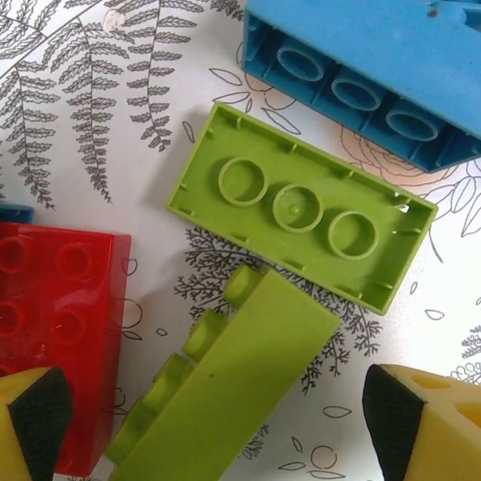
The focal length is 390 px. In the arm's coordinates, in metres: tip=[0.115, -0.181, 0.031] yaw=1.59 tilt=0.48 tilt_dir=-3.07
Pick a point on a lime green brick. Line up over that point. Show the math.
Lime green brick: pixel (224, 392)
Spot straight below the gripper: (215, 383)
Offset right in the picture ≈ 0.002 m
Offset up in the picture ≈ -0.002 m
Picture right, in the arm's axes = (cos(yaw), sin(yaw)) = (cos(1.59), sin(1.59)) = (-0.019, 1.000)
Picture up, in the arm's axes = (-sin(yaw), cos(yaw)) = (-1.000, -0.019)
Move = offset right * picture right + offset up * picture up = 0.002 * (-0.019, 1.000) + (-0.002) * (-1.000, -0.019) = (0.002, 0.002) m
Target = tip + move = (0.115, -0.181) + (0.002, 0.002) = (0.117, -0.179) m
Distance to move = sqrt(0.002^2 + 0.002^2) = 0.003 m
Lined up to begin with (within 0.02 m)? 0.003 < 0.02, so yes
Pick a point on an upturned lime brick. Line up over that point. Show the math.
Upturned lime brick: pixel (305, 205)
Spot straight below the gripper: (215, 383)
Offset right in the picture ≈ 0.025 m
Offset up in the picture ≈ 0.044 m
Picture right, in the arm's axes = (cos(yaw), sin(yaw)) = (cos(1.59), sin(1.59)) = (-0.019, 1.000)
Picture up, in the arm's axes = (-sin(yaw), cos(yaw)) = (-1.000, -0.019)
Move = offset right * picture right + offset up * picture up = 0.025 * (-0.019, 1.000) + 0.044 * (-1.000, -0.019) = (-0.044, 0.024) m
Target = tip + move = (0.115, -0.181) + (-0.044, 0.024) = (0.071, -0.157) m
Distance to move = sqrt((-0.044)^2 + 0.024^2) = 0.050 m
Lined up to begin with (within 0.02 m)? 0.050 >= 0.02, so no
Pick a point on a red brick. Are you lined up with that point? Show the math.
Red brick: pixel (49, 312)
Spot straight below the gripper: (215, 383)
Offset right in the picture ≈ -0.042 m
Offset up in the picture ≈ 0.017 m
Picture right, in the arm's axes = (cos(yaw), sin(yaw)) = (cos(1.59), sin(1.59)) = (-0.019, 1.000)
Picture up, in the arm's axes = (-sin(yaw), cos(yaw)) = (-1.000, -0.019)
Move = offset right * picture right + offset up * picture up = -0.042 * (-0.019, 1.000) + 0.017 * (-1.000, -0.019) = (-0.016, -0.042) m
Target = tip + move = (0.115, -0.181) + (-0.016, -0.042) = (0.099, -0.223) m
Distance to move = sqrt((-0.016)^2 + (-0.042)^2) = 0.045 m
Lined up (within 0.02 m)? 0.045 >= 0.02, so no
